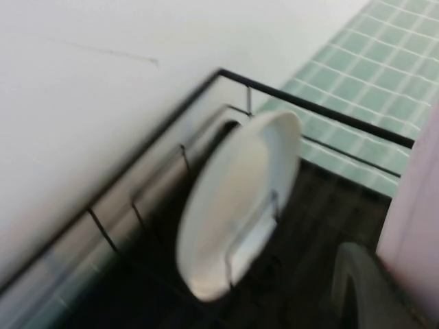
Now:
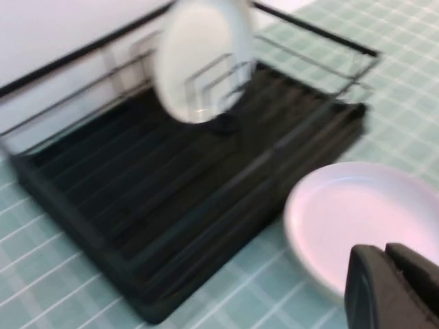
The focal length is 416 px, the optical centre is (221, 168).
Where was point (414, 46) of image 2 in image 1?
out of view
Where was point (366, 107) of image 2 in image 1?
out of view
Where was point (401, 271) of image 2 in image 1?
on the gripper
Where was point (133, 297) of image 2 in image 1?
out of view
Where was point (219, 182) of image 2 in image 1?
out of view
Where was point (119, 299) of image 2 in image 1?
out of view
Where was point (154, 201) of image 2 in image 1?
out of view
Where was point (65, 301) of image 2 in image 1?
out of view
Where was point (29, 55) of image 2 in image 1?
out of view
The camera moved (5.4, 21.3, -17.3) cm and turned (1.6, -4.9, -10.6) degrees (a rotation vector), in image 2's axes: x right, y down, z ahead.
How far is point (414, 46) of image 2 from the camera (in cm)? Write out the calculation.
Same point in image 1: out of view, so can't triangulate
Depth by eye: about 75.6 cm
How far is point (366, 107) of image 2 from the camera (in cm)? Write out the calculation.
Same point in image 1: out of view, so can't triangulate
Depth by eye: about 58.1 cm
